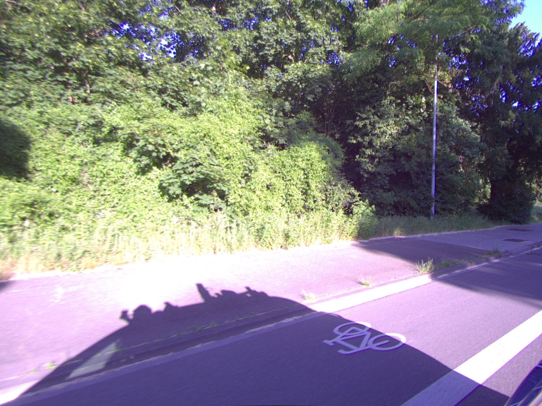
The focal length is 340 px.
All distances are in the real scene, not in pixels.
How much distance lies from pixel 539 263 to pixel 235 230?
303 inches

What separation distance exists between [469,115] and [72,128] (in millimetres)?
20912

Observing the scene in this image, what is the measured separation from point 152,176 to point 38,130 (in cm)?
327

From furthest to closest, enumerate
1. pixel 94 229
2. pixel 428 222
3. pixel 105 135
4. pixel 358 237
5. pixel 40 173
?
1. pixel 428 222
2. pixel 105 135
3. pixel 358 237
4. pixel 40 173
5. pixel 94 229

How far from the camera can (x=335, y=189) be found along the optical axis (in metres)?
12.4

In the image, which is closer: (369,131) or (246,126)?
(246,126)

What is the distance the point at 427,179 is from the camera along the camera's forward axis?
14656mm

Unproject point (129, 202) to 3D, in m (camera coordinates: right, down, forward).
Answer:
(-4.01, -0.02, 9.60)

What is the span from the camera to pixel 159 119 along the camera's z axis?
954 cm

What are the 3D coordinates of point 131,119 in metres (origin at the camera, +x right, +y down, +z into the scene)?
(-4.02, -2.32, 9.79)

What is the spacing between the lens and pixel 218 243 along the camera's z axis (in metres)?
7.68

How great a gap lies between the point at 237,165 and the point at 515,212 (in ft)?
60.2

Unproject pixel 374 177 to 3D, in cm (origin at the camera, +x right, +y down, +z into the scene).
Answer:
(470, -113, 1514)

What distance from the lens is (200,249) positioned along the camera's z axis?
24.9 ft

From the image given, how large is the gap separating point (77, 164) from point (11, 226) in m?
3.64

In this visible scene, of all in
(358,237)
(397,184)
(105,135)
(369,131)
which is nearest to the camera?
(358,237)

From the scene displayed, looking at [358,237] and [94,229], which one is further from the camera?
[358,237]

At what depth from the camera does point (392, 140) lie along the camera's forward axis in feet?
47.7

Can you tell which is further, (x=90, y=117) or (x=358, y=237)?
(x=358, y=237)

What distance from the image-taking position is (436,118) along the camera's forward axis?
15671 mm

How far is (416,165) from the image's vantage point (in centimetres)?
1402

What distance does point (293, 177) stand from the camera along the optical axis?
1179 centimetres

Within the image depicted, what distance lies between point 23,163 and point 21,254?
4306 millimetres
